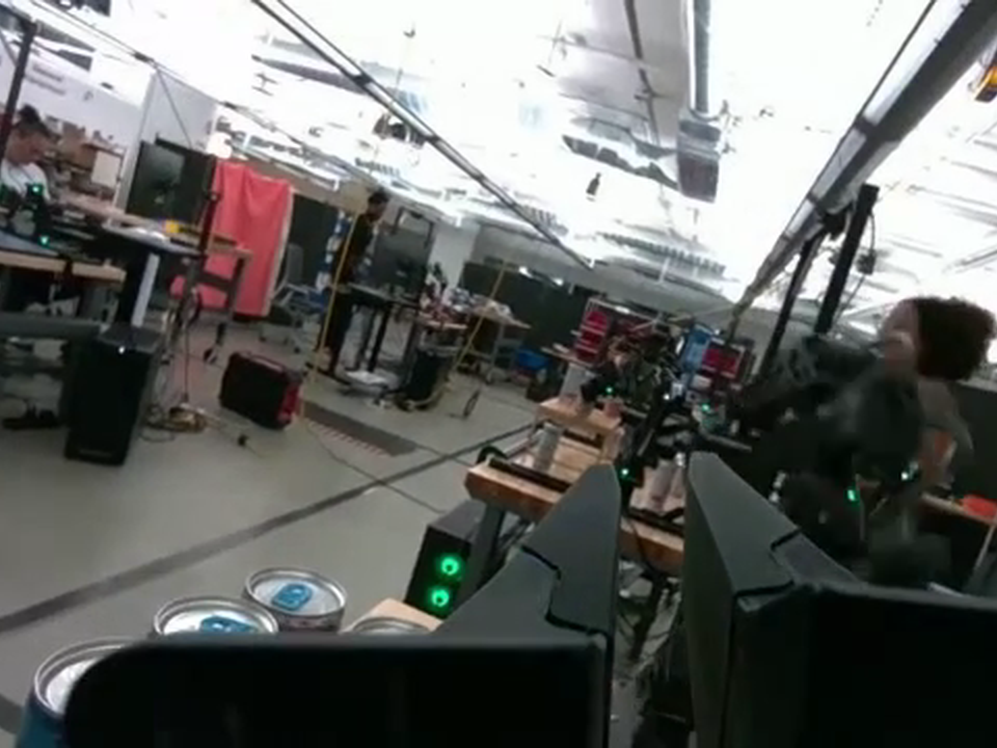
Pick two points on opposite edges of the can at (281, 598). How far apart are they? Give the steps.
Physical span ≈ 5.1 cm
Opposite edges: (245, 597), (345, 601)
Span in pixels = √((345 − 245)² + (601 − 597)²) = 100 px
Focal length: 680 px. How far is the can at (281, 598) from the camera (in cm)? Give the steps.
Depth = focal length × physical span / span in pixels = 680 × 5.1 / 100 = 34.7 cm
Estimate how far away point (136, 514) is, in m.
2.739
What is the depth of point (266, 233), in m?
5.515
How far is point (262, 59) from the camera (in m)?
5.197
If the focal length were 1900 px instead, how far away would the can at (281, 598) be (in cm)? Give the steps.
Depth = focal length × physical span / span in pixels = 1900 × 5.1 / 100 = 96.9 cm
